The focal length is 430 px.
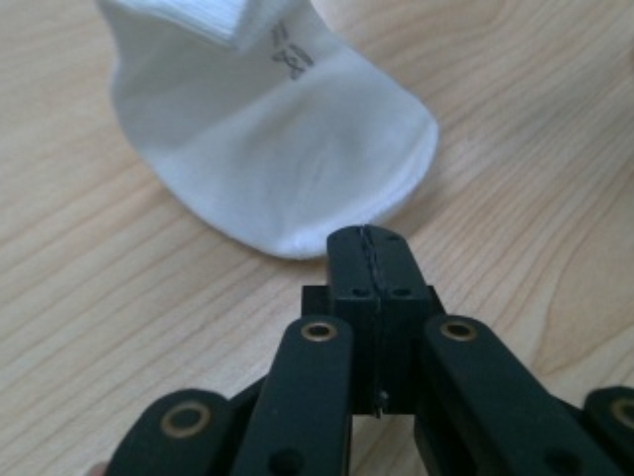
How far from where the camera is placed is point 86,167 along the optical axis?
149 mm

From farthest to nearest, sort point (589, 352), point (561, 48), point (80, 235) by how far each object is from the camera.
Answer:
point (561, 48)
point (80, 235)
point (589, 352)

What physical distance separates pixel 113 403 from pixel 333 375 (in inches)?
3.14

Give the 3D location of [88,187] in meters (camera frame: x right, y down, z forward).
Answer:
(-0.077, -0.017, 0.144)

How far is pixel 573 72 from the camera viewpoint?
157 mm

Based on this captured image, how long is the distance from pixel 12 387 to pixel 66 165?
2.94 inches

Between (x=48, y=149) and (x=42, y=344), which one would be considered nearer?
(x=42, y=344)

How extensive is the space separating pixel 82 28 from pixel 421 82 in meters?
0.148

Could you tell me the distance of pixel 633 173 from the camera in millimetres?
134

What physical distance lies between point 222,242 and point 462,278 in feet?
0.233

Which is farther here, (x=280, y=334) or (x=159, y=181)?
(x=159, y=181)

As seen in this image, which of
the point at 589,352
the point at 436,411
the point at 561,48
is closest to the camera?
the point at 436,411

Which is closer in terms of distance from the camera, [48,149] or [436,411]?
[436,411]

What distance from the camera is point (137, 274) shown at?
5.02 inches

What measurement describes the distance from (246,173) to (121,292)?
51 millimetres

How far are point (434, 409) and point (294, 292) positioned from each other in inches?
2.40

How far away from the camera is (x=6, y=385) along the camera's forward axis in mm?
114

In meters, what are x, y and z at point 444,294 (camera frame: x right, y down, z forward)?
(0.035, 0.016, 0.119)

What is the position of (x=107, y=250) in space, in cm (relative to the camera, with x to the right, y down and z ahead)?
(-6.4, 0.4, 13.2)

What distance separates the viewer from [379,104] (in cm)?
14.2

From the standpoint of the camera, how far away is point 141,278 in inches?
5.00

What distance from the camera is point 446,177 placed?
0.138m

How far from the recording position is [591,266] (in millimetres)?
120
